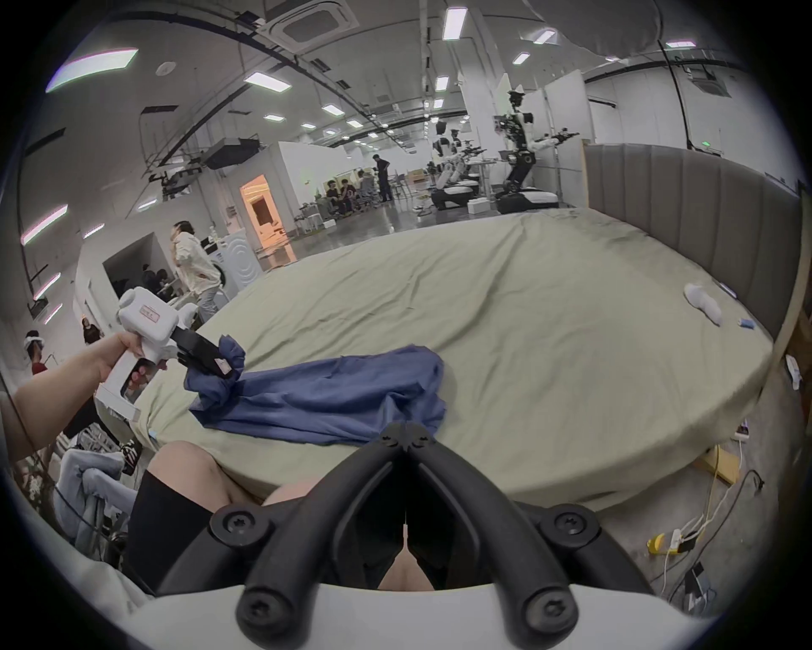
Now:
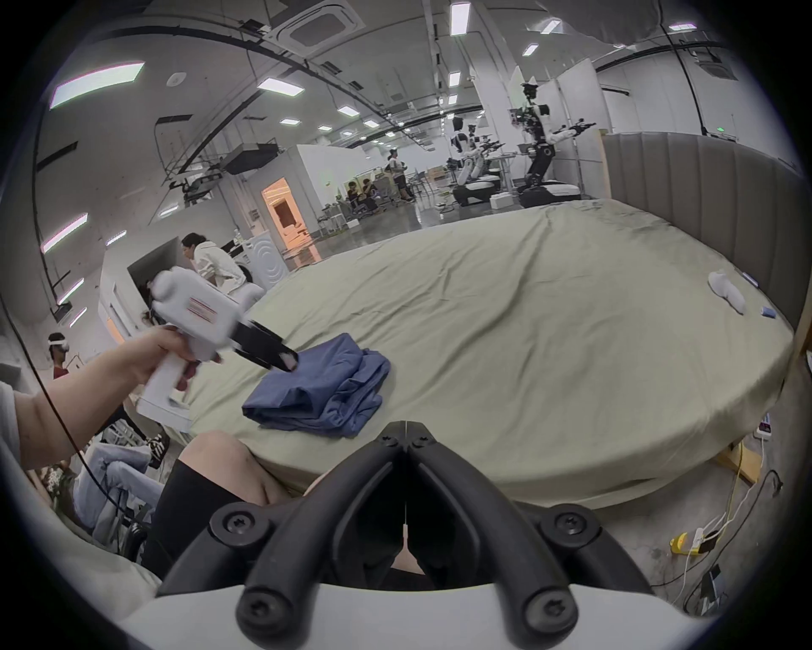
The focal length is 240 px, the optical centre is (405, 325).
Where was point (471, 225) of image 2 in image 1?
[445, 231]
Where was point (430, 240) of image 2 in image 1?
[403, 245]
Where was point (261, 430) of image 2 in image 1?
[225, 438]
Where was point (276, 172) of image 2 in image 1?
[256, 168]
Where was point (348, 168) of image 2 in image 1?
[328, 167]
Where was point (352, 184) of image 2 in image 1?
[331, 184]
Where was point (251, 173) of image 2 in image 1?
[230, 168]
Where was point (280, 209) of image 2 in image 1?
[257, 206]
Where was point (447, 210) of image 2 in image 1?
[424, 213]
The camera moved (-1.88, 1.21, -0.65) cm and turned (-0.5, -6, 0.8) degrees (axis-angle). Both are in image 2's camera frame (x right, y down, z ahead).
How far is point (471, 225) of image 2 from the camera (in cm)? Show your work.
Same point in image 1: (445, 231)
Lens distortion: too large to triangulate
Depth ≈ 96.7 cm
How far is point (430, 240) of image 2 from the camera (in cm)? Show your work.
Same point in image 1: (403, 245)
Lens distortion: small
Corrected for the turn = (403, 245) rotated by (0.5, 6, -0.8) degrees = (427, 242)
Shift in x = 427 − 430 = -3 px, too small to triangulate
Depth ≈ 94.2 cm
